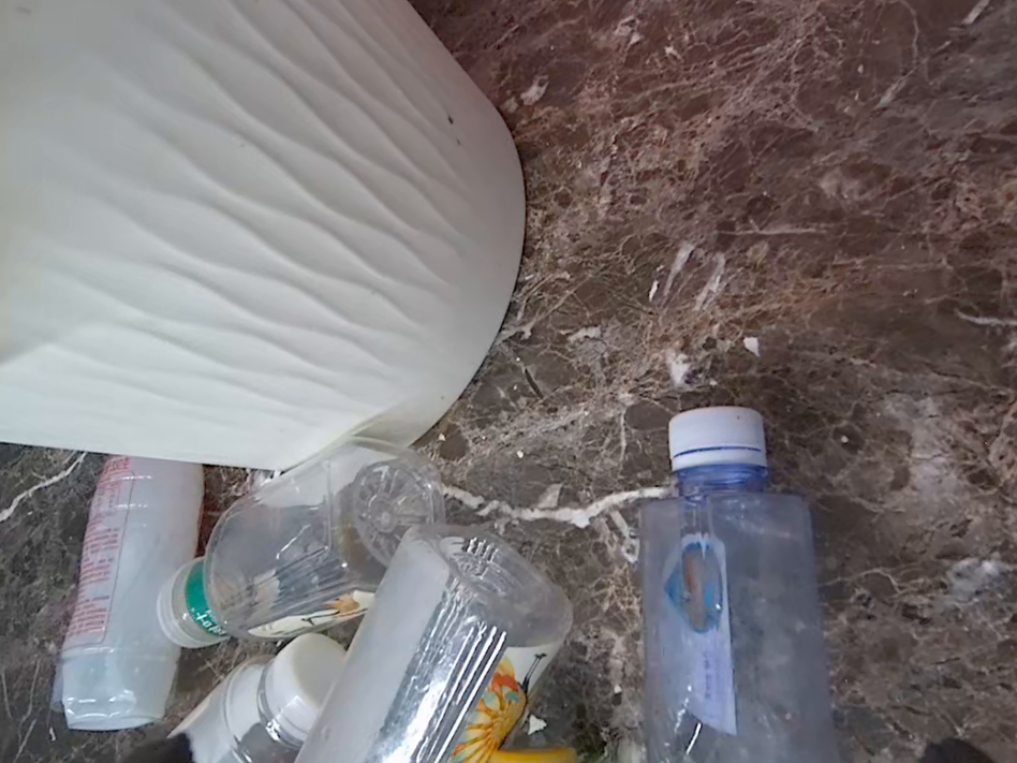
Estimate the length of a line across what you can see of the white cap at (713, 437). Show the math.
Actual span ≈ 3.1 cm
Edges: (670, 440), (764, 435)
Span in the image = sqrt((764 - 670)^2 + (440 - 435)^2) = 94 px
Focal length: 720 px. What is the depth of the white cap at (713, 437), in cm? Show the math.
Depth = focal length * actual span / span in the image = 720 * 3.1 / 94 = 23.7 cm
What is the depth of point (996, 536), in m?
0.227
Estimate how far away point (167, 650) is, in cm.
36.4
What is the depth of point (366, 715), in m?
0.252
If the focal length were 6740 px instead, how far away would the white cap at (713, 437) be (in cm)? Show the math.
Depth = focal length * actual span / span in the image = 6740 * 3.1 / 94 = 222.3 cm
